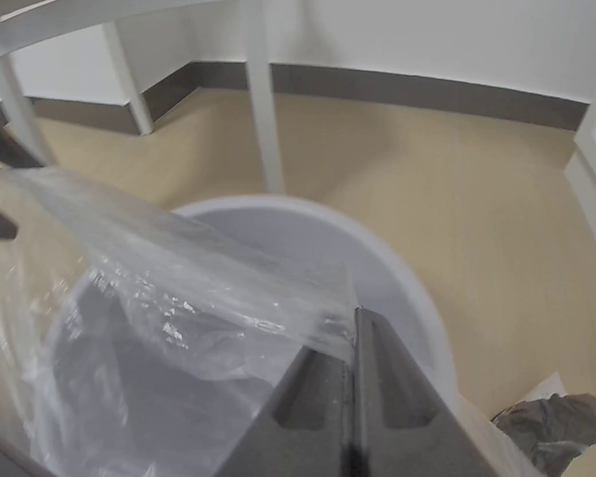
In terms of depth, which comes first from the camera: pixel 581,97 or pixel 385,290? I'd say pixel 385,290.
ok so pixel 495,356 and pixel 452,129, which one is further away from the camera in this shot pixel 452,129
Is pixel 427,74 out past 0.27 m from the camera? (Y/N) Y
Checking: how far is pixel 408,72 from my camera right now? Roughly 0.638 m from the viewpoint.
Not the pixel distance, the real one: how far is pixel 427,74 from pixel 385,290? It comes to 0.680 m.
Looking at this photo, what's the depth of pixel 328,114? 0.718 m, roughly.
